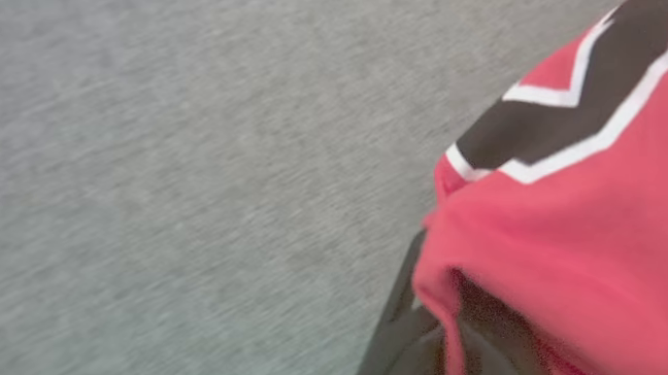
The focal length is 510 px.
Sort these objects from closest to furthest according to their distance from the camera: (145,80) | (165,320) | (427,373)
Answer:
(427,373), (165,320), (145,80)

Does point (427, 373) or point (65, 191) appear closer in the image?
point (427, 373)

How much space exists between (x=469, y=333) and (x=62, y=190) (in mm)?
103

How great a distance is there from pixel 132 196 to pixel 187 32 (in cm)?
4.8

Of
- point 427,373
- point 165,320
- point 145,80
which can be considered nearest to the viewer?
point 427,373

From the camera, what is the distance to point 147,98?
0.461 ft

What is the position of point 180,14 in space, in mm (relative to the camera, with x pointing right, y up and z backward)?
(-40, 47, -150)

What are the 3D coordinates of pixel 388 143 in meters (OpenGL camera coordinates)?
(0.014, 0.011, -0.133)

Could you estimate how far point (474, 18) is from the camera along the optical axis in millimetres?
147

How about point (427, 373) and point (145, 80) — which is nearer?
point (427, 373)

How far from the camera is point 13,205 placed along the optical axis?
5.18 inches

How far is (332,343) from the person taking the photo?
117 mm

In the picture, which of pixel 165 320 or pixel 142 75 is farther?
pixel 142 75

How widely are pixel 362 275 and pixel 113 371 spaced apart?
2.21 inches

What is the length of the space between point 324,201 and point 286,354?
3.7cm

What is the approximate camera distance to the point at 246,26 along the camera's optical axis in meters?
0.15

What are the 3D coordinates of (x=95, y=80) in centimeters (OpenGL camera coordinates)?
(-5.9, 2.7, -14.3)

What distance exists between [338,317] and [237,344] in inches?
0.89

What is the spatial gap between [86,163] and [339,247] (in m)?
0.06

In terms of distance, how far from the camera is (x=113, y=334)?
120 mm

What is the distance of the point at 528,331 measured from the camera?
0.07 meters

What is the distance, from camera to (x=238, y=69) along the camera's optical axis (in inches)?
5.62

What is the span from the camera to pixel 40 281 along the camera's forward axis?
12.5 centimetres
